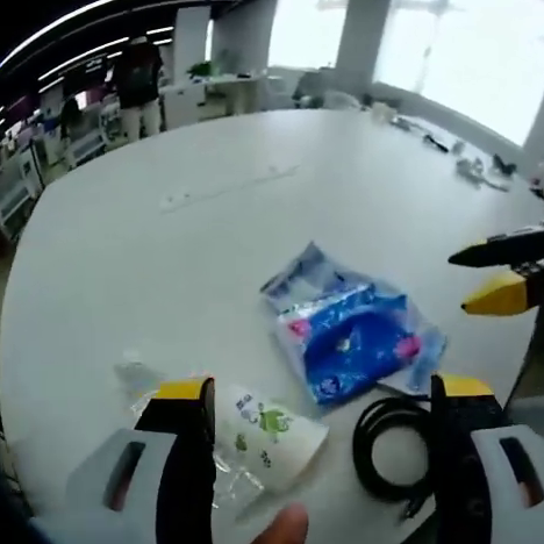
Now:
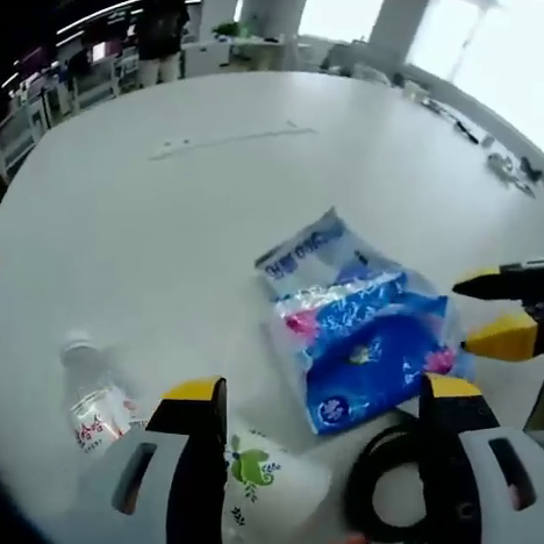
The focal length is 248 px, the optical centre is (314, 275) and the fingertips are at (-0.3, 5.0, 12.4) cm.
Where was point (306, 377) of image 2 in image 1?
[305, 364]
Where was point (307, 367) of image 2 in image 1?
[305, 355]
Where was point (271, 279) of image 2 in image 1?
[273, 300]
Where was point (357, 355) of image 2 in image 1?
[341, 344]
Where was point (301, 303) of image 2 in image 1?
[297, 314]
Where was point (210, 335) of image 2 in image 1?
[232, 344]
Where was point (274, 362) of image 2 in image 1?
[283, 358]
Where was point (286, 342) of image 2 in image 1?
[289, 343]
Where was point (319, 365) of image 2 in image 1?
[311, 354]
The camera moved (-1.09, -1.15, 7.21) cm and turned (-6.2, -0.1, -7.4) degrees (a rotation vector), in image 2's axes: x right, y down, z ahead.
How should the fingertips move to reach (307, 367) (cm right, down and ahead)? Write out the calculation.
Same point in image 1: (305, 355)
Lens distortion: small
Corrected for the turn = (305, 355) rotated by (6.2, 0.1, 7.4) degrees = (297, 325)
Shift in y = 325 - 367 = -42 px
Pixels from centre = 325 - 275 = 50 px
Depth = (focal length * move down - pixels from centre * move ahead) / shift = (248 * (-1.15) - 50 * 7.21) / (-42) = (-285.2 - 360.5) / (-42) = -645.7 / (-42) = 15.4 cm
Right of the camera ~ -0.4 cm
Down from the camera ~ 6.0 cm
Offset = (right, down, depth) - fingertips = (-0.4, 6.0, 15.4) - (-0.3, 5.0, 12.4) = (-0.1, 1.0, 3.0) cm
Between the fingers? no
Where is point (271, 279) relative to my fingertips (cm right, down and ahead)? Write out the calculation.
Same point in image 1: (273, 300)
Lens distortion: small
Corrected for the turn = (273, 300) rotated by (6.2, 0.1, 7.4) degrees = (272, 268)
Shift in y = 268 - 279 = -11 px
Pixels from centre = 268 - 275 = -7 px
Depth = (focal length * move down - pixels from centre * move ahead) / shift = (248 * (-1.15) - (-7) * 7.21) / (-11) = (-285.2 - (-50.47)) / (-11) = -234.73 / (-11) = 21.3 cm
Right of the camera = (x - centre x) * depth / focal length = (271 - 314) * 21.3 / 248 = -3.7 cm
Down from the camera = (y - centre y) * depth / focal length = (279 - 275) * 21.3 / 248 = 0.3 cm
Offset = (right, down, depth) - fingertips = (-3.7, 0.3, 21.3) - (-0.3, 5.0, 12.4) = (-3.4, -4.7, 8.9) cm
Between the fingers? no
